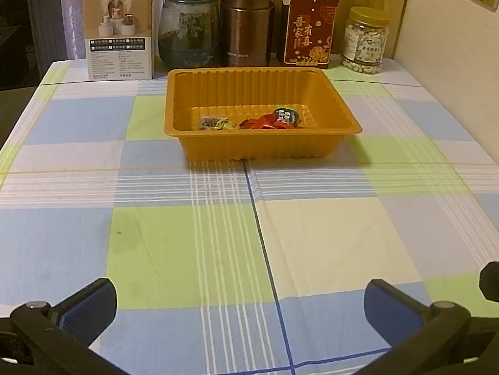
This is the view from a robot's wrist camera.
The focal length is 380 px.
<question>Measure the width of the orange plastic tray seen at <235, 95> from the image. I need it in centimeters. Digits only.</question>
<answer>27.1</answer>
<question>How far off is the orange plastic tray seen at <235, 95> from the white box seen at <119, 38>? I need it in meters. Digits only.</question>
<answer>0.254</answer>
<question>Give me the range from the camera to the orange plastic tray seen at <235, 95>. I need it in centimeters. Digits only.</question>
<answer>65.5</answer>
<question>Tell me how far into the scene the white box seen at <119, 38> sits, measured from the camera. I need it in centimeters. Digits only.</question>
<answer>65.8</answer>
